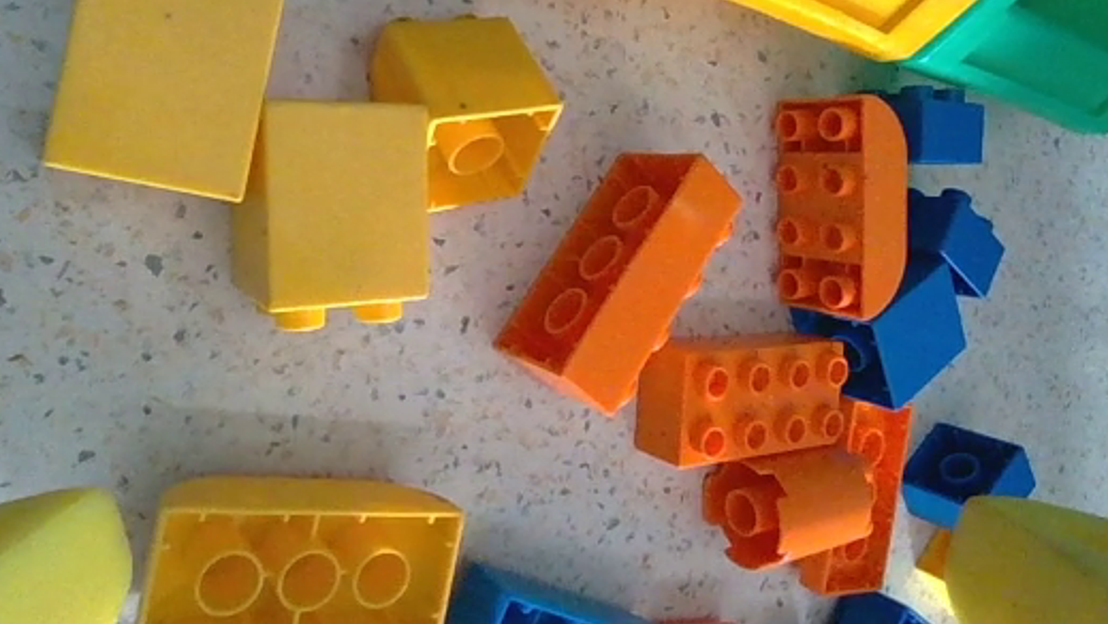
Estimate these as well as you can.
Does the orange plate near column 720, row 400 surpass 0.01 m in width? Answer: Yes
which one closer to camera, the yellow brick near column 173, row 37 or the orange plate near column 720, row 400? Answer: yellow brick
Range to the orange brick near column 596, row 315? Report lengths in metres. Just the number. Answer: 0.188
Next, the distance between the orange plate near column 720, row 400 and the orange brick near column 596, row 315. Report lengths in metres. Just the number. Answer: 0.059
